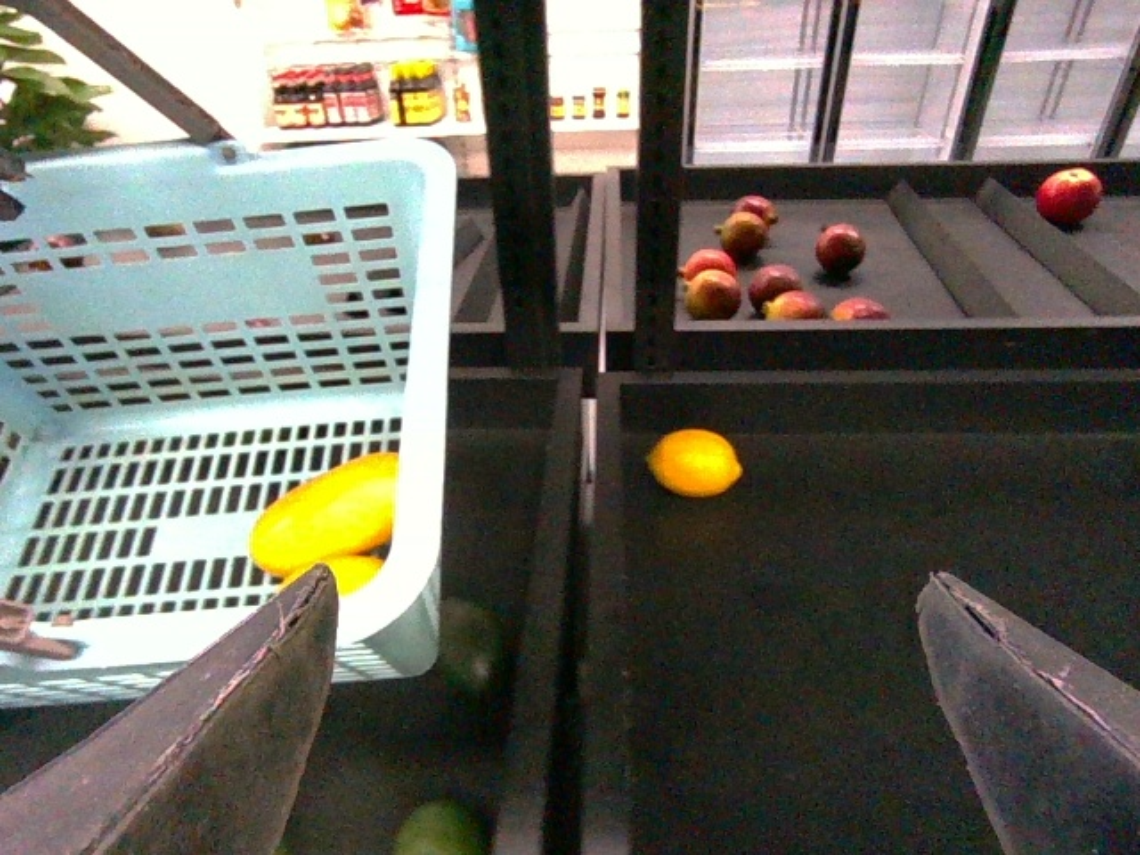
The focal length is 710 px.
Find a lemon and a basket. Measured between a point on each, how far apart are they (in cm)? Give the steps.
Lemon: pixel (695, 464), depth ≈ 71.2 cm
Basket: pixel (223, 312), depth ≈ 46.9 cm
Difference in the image plane ≈ 37.2 cm
Depth difference = 71.2 − 46.9 = 24.3 cm
Total distance = √(difference in the image plane² + depth difference²) = √(37.2² + 24.3²) = 44.4 cm
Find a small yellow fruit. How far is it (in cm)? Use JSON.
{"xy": [342, 512], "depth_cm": 42.1}
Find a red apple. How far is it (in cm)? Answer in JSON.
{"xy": [841, 248], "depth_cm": 109.3}
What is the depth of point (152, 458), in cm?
50.2
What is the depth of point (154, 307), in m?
0.461
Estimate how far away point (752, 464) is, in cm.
80.5
